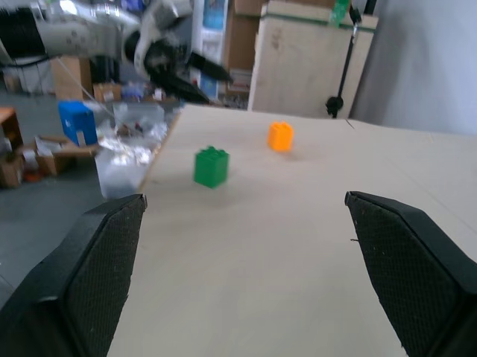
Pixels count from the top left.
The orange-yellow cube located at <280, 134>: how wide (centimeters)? 4.0 cm.
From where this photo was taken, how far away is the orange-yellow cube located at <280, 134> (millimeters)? 484 mm.
